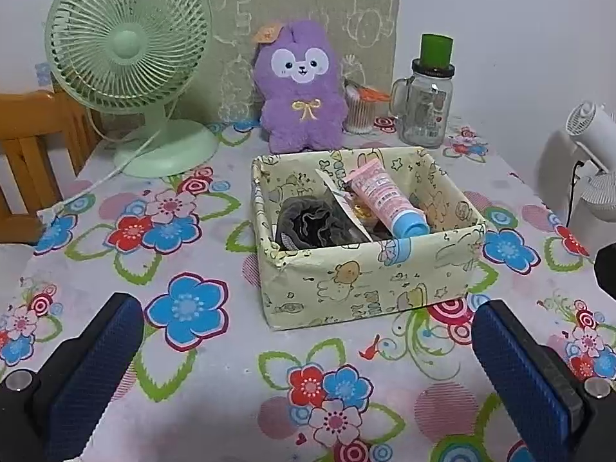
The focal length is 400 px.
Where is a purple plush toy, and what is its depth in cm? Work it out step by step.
Pixel: (300, 94)
Edge pixels: (259, 92), (341, 81)
Size in the image = sqrt((341 - 259)^2 + (92 - 81)^2) = 83 px
Physical size: about 13.4 cm
Distance from the camera = focal length * physical size / size in the image = 400 * 13.4 / 83 = 64.6 cm
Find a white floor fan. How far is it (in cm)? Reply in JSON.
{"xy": [615, 165], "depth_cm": 67.2}
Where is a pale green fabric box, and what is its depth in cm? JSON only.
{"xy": [365, 287], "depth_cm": 31.8}
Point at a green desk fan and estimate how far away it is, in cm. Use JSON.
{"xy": [130, 55], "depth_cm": 42.2}
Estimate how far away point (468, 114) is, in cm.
79.3
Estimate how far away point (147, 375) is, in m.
0.295
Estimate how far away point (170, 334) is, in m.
0.335
